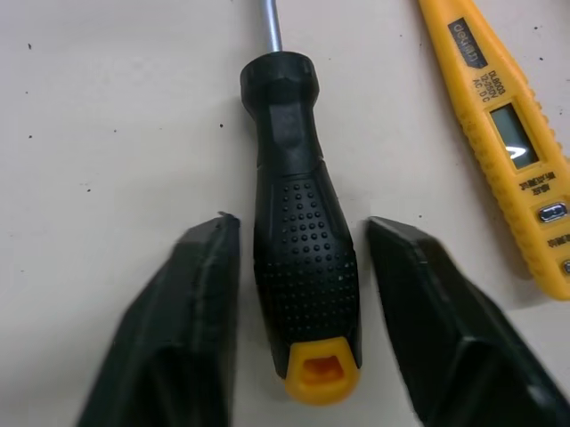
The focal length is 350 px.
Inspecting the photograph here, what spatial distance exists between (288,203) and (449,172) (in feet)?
0.173

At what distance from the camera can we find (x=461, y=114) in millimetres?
105

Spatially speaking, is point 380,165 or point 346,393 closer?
point 346,393

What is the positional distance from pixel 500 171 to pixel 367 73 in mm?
50

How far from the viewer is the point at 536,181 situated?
9.4cm

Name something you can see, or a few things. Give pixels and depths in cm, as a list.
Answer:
- yellow end cap [319,388]: 8.3 cm

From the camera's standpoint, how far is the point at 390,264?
8.7 cm

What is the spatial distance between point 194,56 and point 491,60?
88mm

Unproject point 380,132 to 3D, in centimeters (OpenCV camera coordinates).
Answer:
(3.0, -2.5, 10.9)

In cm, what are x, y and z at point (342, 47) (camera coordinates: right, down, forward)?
(1.9, -5.3, 11.2)

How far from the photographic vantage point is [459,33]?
0.339 feet

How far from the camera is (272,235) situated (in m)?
0.092

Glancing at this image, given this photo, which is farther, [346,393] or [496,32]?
[496,32]

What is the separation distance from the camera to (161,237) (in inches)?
3.97

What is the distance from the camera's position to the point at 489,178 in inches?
4.01

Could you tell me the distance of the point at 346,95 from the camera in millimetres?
110

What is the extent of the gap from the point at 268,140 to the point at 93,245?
5.9 centimetres
